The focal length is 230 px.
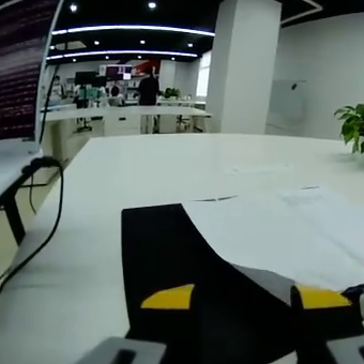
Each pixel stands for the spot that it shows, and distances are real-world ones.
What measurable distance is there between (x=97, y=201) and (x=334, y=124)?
3099 mm

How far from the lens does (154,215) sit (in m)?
0.390

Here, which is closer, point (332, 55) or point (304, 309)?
point (304, 309)

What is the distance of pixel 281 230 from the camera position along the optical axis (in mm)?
326

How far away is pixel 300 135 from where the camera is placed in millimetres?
3141

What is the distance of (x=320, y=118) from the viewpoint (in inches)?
106.43

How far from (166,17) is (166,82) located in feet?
8.614

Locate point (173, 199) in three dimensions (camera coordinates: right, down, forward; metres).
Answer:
(-0.016, 0.035, 0.450)

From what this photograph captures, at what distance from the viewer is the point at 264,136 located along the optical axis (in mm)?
1197

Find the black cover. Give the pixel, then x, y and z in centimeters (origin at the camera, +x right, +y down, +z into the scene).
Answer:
[169, 247], at (-2.0, 9.1, 30.8)

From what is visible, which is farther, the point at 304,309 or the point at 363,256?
the point at 363,256

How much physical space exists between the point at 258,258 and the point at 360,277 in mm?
142

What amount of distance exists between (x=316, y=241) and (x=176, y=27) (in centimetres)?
525.2

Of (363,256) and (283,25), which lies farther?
(283,25)

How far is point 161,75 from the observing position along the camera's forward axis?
6.551 metres

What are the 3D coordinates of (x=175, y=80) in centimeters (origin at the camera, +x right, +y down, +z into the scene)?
(-37.0, -319.4, 674.3)

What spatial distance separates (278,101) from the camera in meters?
3.353

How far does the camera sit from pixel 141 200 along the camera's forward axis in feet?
1.460
